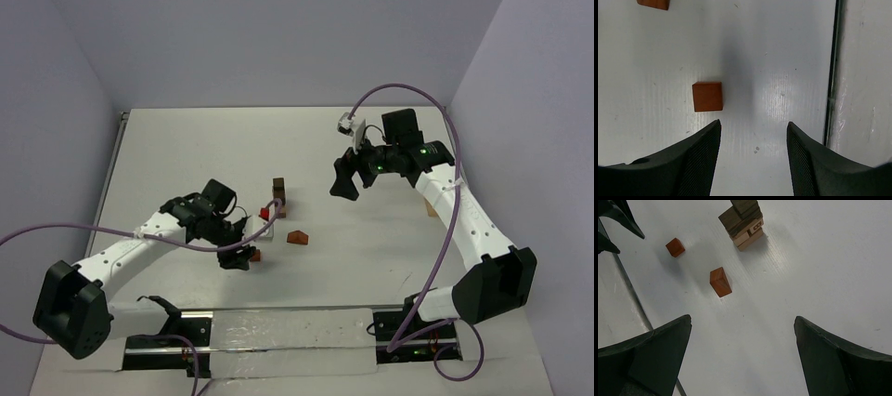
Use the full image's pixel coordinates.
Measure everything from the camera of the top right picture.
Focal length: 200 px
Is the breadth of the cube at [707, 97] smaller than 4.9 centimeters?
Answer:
yes
